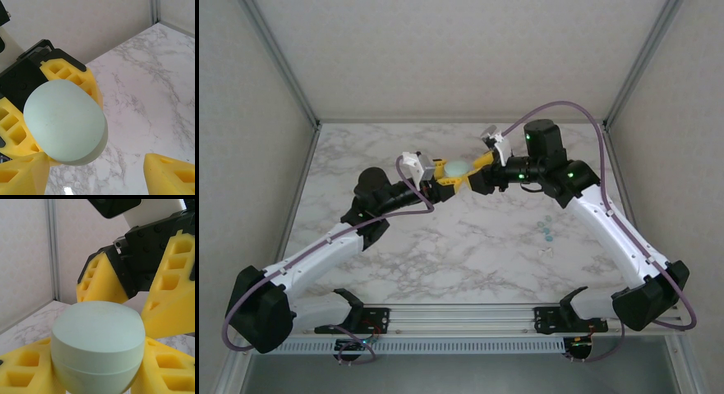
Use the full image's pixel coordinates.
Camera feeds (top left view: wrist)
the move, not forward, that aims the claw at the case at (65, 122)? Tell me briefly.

Correction is 0.6 in left and 1.0 in up.

